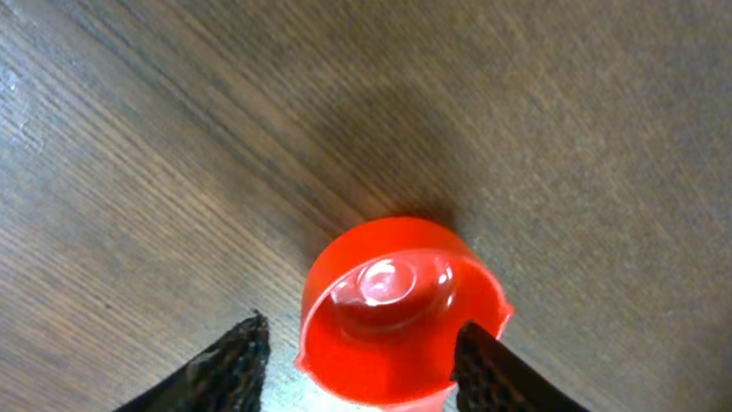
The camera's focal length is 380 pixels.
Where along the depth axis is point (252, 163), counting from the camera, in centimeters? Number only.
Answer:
11.5
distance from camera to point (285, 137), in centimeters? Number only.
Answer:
11.4
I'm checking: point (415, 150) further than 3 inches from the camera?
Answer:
yes
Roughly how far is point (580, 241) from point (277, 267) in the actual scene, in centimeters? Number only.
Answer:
11.1
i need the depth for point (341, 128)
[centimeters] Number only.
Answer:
11.6
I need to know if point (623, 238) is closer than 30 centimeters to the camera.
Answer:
yes
